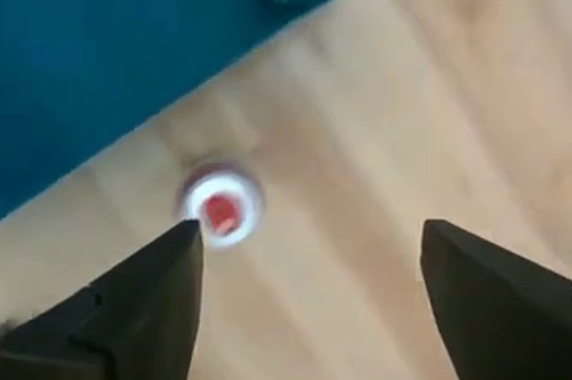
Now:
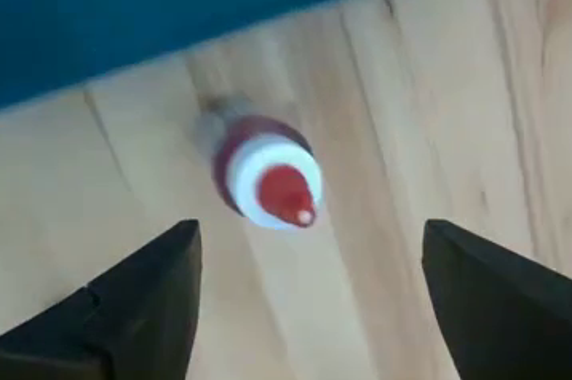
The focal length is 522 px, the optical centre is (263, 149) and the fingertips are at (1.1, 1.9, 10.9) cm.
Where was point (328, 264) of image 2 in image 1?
[337, 278]
